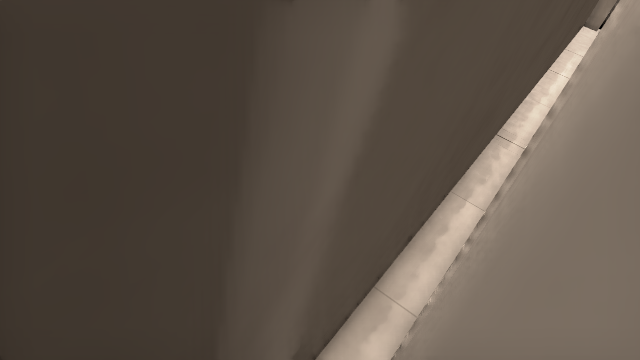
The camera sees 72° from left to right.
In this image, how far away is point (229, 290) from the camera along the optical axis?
1.189 ft

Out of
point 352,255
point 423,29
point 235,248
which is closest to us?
point 235,248

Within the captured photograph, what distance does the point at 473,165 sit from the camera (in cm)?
178.3

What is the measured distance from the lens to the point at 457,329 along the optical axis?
0.093 meters

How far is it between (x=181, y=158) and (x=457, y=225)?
54.34 inches

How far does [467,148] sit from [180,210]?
1.198 m

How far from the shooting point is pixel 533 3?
2.882 feet

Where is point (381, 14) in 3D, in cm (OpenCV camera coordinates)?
(4.5, -12.0, 32.0)

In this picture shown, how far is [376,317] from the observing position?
1138 mm

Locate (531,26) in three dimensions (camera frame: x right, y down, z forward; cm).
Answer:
(49.8, -36.1, 103.9)

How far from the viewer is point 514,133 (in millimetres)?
2069

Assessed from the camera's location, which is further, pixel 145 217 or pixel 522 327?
pixel 145 217

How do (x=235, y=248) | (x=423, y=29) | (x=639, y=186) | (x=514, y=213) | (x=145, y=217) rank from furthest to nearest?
(x=423, y=29)
(x=235, y=248)
(x=145, y=217)
(x=514, y=213)
(x=639, y=186)

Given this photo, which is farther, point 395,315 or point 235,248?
point 395,315

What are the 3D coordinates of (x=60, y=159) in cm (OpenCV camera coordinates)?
(-9.4, -0.7, 16.0)

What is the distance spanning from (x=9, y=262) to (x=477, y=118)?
3.633 ft

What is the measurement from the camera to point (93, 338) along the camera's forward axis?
0.238 m

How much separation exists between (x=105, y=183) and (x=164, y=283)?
0.105m

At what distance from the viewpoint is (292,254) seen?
0.451 m

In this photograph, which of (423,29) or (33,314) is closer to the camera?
(33,314)

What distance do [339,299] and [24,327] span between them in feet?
2.298

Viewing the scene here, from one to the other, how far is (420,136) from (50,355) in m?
0.550

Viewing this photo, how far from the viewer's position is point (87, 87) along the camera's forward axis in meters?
0.154
